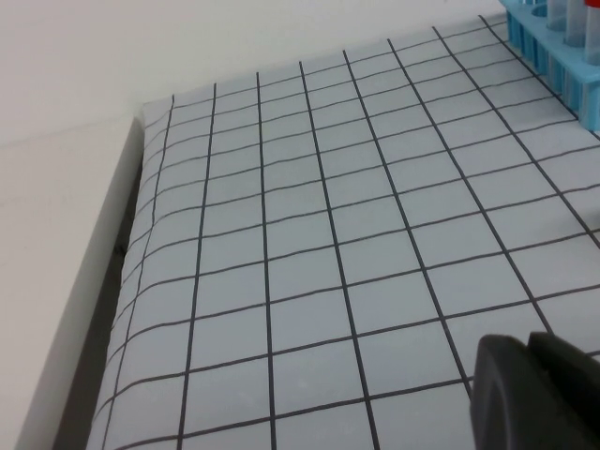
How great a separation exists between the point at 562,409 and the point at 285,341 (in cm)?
24.9

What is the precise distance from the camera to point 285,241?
39.7 cm

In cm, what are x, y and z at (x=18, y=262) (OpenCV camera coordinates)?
(-23.8, 2.7, 48.2)

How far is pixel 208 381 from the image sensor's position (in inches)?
12.41

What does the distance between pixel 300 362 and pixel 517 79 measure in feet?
1.125

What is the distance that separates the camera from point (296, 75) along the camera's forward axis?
623 mm

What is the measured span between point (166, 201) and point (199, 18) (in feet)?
0.816

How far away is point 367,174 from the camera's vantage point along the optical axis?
439 millimetres

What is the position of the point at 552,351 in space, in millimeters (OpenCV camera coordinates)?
(45, 21, 103)

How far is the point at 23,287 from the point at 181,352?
190mm

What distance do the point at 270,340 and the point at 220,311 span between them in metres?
0.045

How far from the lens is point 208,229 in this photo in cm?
43.0

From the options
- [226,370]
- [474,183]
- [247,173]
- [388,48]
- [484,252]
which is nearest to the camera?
[226,370]

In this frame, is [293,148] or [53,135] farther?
[53,135]

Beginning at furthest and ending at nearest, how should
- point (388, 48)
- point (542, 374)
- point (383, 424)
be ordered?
point (388, 48)
point (383, 424)
point (542, 374)

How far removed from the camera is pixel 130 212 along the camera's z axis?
58.1 cm

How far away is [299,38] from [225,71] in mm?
92

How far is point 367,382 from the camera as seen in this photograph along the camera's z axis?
0.291m

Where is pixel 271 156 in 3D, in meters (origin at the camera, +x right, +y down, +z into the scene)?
(-0.027, -0.066, 0.497)

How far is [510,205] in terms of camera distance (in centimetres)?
37.2

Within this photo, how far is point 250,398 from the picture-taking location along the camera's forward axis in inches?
11.79

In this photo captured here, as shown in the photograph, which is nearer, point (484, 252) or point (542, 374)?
point (542, 374)

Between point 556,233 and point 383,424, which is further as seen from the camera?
point 556,233
